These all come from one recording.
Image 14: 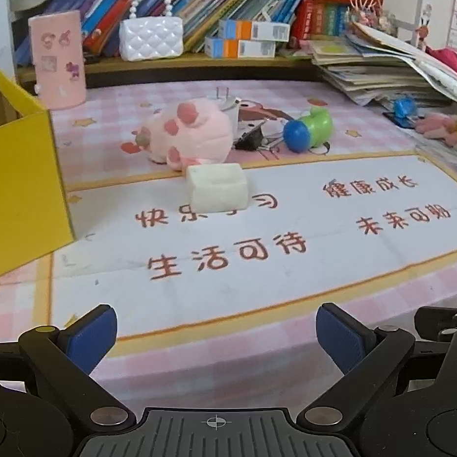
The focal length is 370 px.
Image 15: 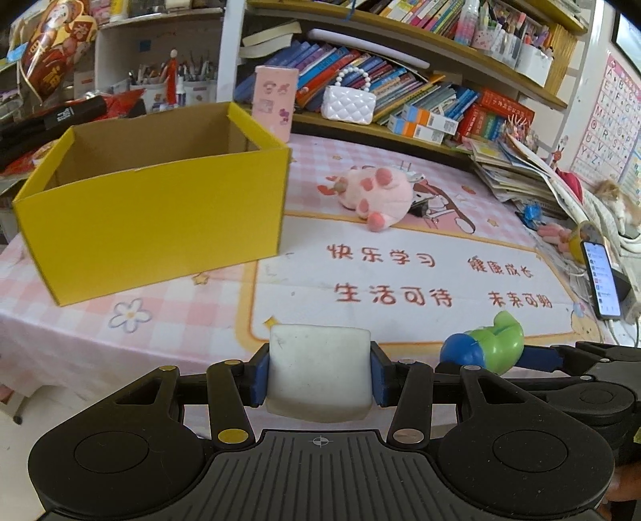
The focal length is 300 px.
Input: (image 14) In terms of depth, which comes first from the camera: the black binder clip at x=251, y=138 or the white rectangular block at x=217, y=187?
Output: The white rectangular block
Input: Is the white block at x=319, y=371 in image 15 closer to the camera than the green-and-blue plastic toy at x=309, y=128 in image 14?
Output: Yep
